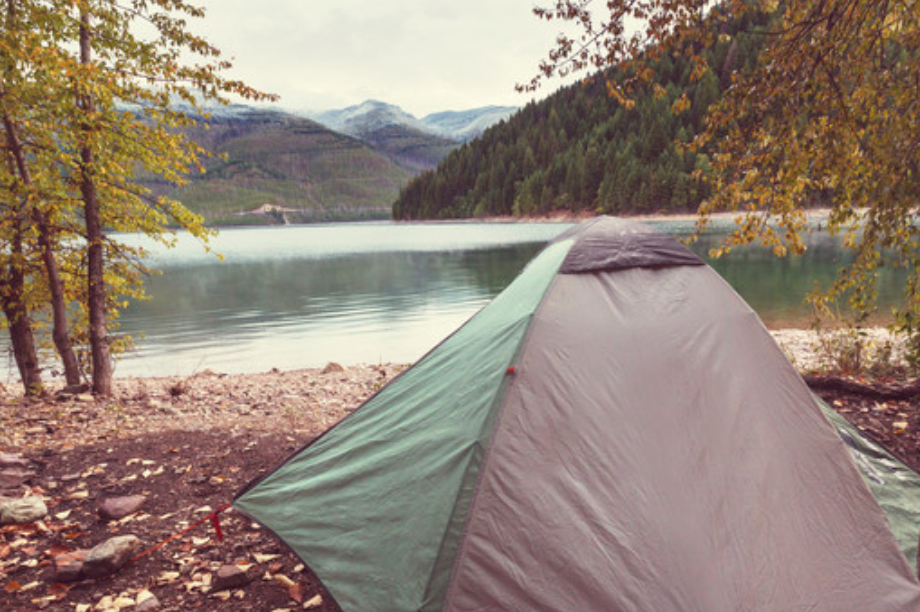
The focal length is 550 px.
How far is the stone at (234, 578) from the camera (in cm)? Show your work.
Endpoints: (210, 581), (254, 576)
True size ≈ 30.9 cm
Apparent size = √((254 − 210)² + (581 − 576)²) = 44 px
Distance from the camera = focal length × true size / apparent size = 550 × 30.9 / 44 = 386.2 cm
